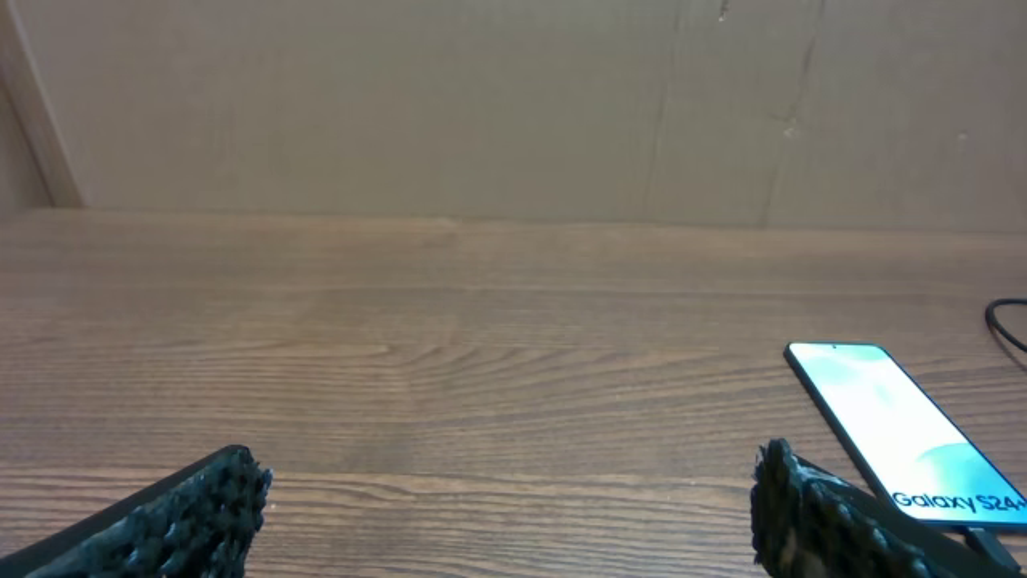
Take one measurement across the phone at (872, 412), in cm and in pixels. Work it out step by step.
Real size ~ 15.6 cm
Opposite edges: (806, 342), (981, 528)
Size in pixels = sqrt((981 - 806)**2 + (528 - 342)**2) = 255 px
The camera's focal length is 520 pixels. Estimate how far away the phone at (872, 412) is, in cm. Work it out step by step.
Distance = focal length * real size / size in pixels = 520 * 15.6 / 255 = 31.8 cm
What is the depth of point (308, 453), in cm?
31.0
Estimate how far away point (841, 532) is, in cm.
7.4
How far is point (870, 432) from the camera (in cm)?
32.6
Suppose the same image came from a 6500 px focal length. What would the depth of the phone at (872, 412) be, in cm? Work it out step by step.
Distance = focal length * real size / size in pixels = 6500 * 15.6 / 255 = 397.6 cm
